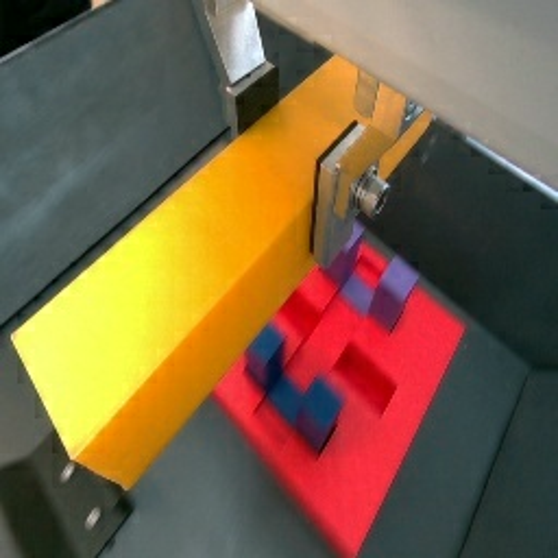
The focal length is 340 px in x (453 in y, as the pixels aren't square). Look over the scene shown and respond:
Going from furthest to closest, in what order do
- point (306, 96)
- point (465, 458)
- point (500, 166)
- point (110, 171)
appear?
point (110, 171), point (465, 458), point (500, 166), point (306, 96)

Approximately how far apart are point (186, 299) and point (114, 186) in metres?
0.475

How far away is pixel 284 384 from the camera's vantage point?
1.223 feet

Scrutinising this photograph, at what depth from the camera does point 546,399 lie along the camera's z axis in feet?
1.259

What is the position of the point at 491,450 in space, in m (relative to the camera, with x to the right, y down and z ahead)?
(0.252, 0.148, 0.388)

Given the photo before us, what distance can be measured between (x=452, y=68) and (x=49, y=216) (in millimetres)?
537

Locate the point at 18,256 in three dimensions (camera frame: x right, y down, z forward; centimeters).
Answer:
(-34.3, -2.3, 45.4)

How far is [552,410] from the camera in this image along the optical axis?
372mm

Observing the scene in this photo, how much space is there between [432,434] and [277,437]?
0.615 ft

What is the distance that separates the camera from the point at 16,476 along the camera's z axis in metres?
0.356

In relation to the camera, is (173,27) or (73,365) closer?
(73,365)

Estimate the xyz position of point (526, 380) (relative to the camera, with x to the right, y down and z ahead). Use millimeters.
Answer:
(311, 94, 413)

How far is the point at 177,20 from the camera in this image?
1.804 ft

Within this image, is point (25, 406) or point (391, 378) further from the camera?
point (25, 406)

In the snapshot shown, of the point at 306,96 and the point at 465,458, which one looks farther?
the point at 465,458

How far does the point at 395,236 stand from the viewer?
1.572ft

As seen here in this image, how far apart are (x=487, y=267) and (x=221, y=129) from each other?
44.4 centimetres

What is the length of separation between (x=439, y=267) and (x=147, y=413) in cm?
43.8

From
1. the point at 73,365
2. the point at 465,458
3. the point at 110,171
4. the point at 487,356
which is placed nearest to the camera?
the point at 73,365

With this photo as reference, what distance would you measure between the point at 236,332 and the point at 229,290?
21 mm

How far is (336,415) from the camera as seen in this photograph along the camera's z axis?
0.978 feet

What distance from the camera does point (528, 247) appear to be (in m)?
0.354

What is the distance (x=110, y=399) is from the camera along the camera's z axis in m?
0.091
